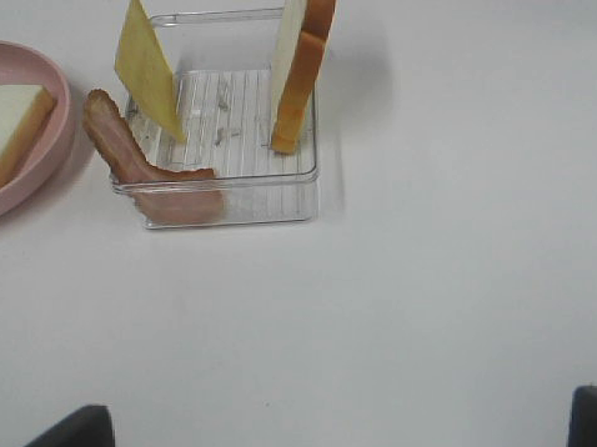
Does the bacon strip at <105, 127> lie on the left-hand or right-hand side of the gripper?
I'm going with left.

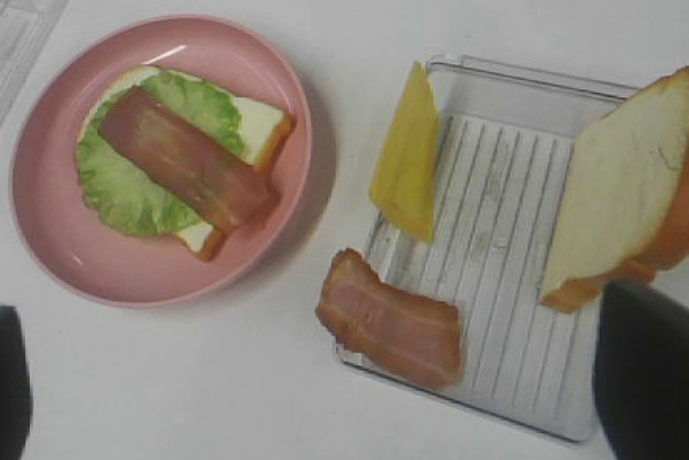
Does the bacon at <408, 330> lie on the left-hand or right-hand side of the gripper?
I'm going with right.

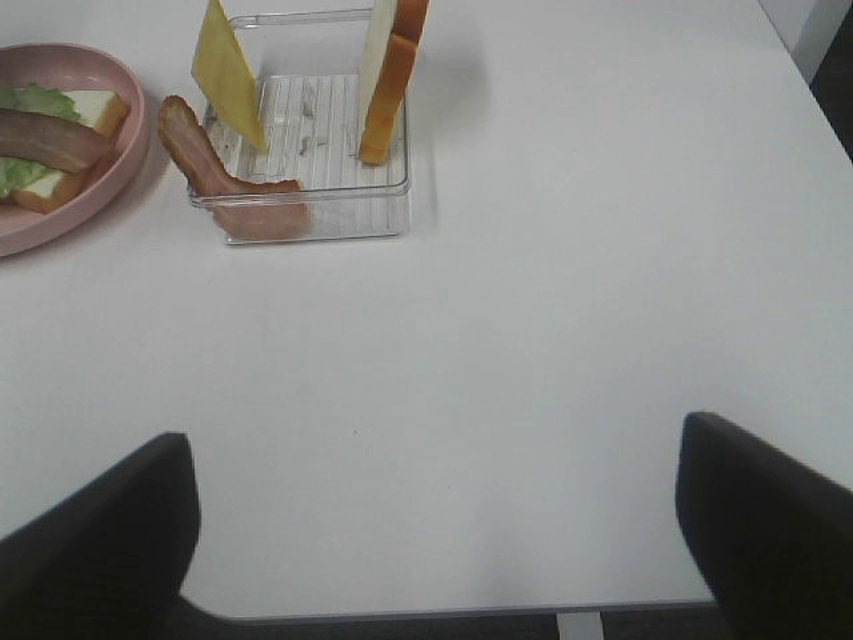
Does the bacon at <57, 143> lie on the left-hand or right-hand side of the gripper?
I'm going with left.

